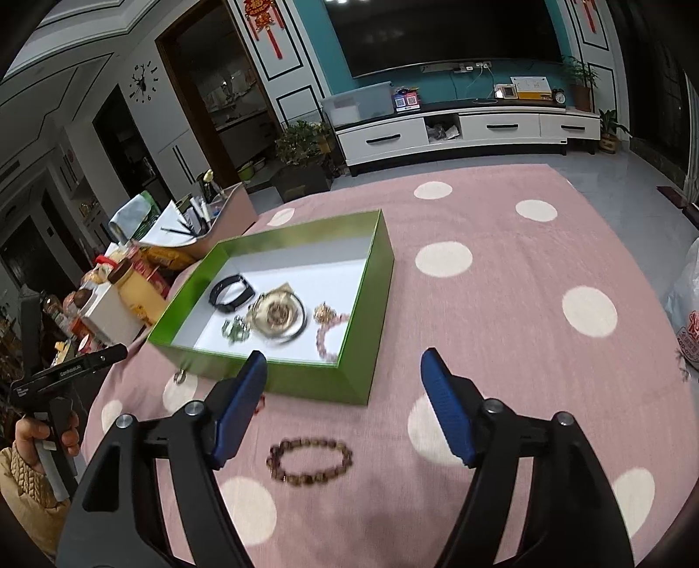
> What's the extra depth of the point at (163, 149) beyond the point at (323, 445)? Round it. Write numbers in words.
One hundred ninety-eight centimetres.
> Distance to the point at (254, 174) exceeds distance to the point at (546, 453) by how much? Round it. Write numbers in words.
Three hundred eleven centimetres.
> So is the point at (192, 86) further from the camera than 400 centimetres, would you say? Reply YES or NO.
NO.
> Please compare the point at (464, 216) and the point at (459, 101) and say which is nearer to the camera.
The point at (464, 216).
